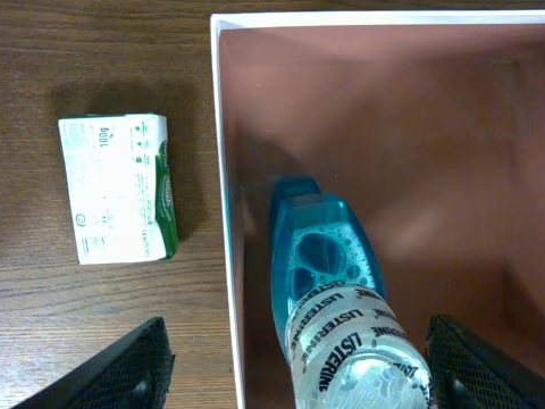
How much distance separates the camera from the spot at pixel column 216, row 150?
a) 3.1 inches
b) 1.7 inches
c) 5.4 inches
d) 9.6 inches
Answer:
d
From where this photo was taken, how far away is the spot at pixel column 133, row 25?
a) 16.5 inches
b) 29.7 inches
c) 9.2 inches
Answer:
c
Distance of the spot at pixel column 250, row 85 relative to the spot at pixel column 478, row 317?
a) 9.2 inches
b) 13.8 inches
Answer:
a
Let me know the depth of the spot at pixel column 250, row 85.
a) 9.3 inches
b) 5.1 inches
c) 2.8 inches
Answer:
a
How far is the spot at pixel column 478, row 317 from me, looking through this camera?
a) 6.2 inches
b) 10.3 inches
c) 3.8 inches
Answer:
b
Which one's further back, the spot at pixel column 317, row 270 or the spot at pixel column 513, row 76?
a) the spot at pixel column 513, row 76
b) the spot at pixel column 317, row 270
Answer:
a
What's the distance to the spot at pixel column 336, row 188 from the camera position?
a) 5.2 inches
b) 2.8 inches
c) 1.5 inches
d) 9.8 inches
Answer:
d
